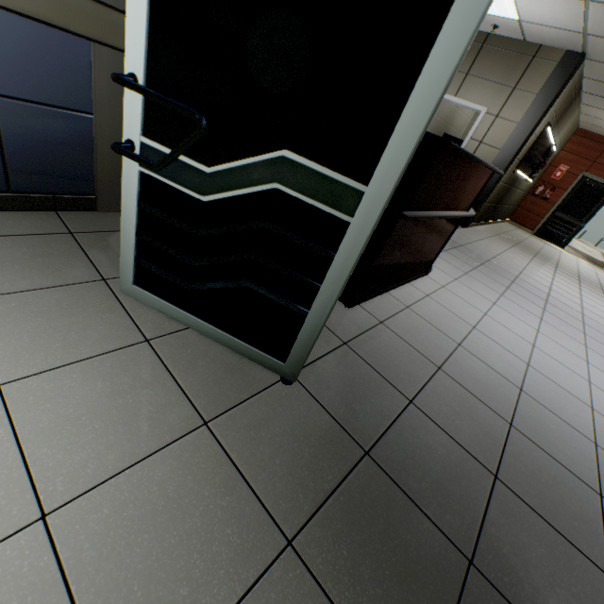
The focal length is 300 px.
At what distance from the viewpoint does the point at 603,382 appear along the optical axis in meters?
2.83

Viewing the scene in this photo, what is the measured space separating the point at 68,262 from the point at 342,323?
1.64 m

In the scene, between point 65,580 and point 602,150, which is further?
point 602,150

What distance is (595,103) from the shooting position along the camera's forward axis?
706 cm

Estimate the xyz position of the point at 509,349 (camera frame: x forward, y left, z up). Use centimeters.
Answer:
(268, -184, -42)

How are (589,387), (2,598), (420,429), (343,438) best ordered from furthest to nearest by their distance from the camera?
(589,387), (420,429), (343,438), (2,598)

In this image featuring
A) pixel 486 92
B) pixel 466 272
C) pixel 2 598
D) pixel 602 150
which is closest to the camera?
pixel 2 598

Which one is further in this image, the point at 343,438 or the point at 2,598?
the point at 343,438

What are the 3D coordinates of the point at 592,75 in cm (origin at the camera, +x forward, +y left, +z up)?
(577, -555, 434)

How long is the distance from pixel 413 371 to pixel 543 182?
1240 centimetres

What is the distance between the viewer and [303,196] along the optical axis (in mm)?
1066

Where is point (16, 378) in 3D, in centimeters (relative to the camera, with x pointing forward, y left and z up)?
(108, 102, -27)

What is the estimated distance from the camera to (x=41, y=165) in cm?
178

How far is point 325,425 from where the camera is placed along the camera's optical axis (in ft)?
4.51

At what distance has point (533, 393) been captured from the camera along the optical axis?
2.24 m

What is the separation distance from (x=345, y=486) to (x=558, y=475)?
1.33 m

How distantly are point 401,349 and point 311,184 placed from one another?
1.43m

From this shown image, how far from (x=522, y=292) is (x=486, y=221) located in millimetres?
5126

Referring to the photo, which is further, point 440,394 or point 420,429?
point 440,394

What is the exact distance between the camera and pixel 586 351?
3328 mm

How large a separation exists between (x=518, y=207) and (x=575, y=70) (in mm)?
6595

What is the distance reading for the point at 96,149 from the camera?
189 centimetres

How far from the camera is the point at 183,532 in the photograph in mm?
900
